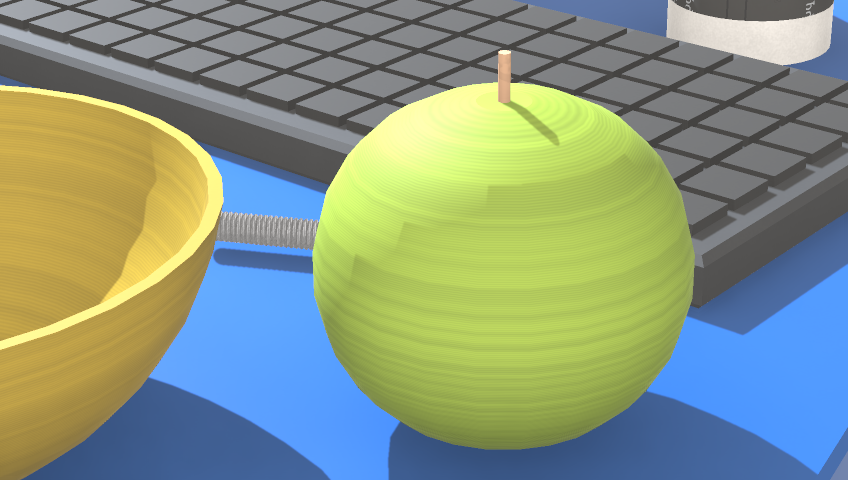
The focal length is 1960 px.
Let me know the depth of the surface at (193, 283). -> 14.9 in, roughly.
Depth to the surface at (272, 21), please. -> The camera is 24.0 in from the surface at (272, 21).
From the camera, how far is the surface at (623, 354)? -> Looks like 14.8 in.
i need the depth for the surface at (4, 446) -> Estimated at 14.0 in.
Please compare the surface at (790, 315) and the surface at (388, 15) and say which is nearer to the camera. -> the surface at (790, 315)
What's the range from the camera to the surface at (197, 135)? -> It's 22.1 in away.
